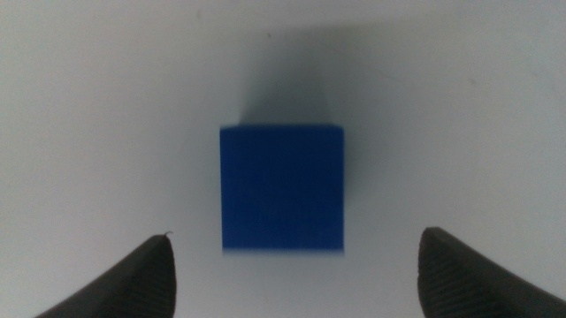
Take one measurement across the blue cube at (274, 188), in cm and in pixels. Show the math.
Real size ≈ 5.0 cm
Opposite edges: (221, 188), (343, 188)
Size in the image = 343 − 221 = 122 px
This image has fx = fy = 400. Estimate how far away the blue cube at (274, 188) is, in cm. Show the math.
Distance from the camera = focal length × real size / size in the image = 400 × 5.0 / 122 = 16.4 cm
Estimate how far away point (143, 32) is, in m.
0.20
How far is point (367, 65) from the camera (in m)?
0.20
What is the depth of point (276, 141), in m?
0.16
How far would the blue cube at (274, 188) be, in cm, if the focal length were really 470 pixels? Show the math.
Distance from the camera = focal length × real size / size in the image = 470 × 5.0 / 122 = 19.3 cm
